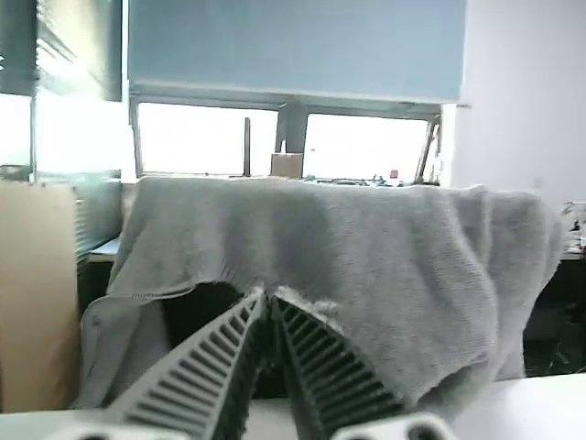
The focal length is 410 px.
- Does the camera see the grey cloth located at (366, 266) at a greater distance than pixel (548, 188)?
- no
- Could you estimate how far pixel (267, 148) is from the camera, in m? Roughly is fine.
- 2.5 m
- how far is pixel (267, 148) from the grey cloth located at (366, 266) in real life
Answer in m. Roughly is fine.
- 2.2 m
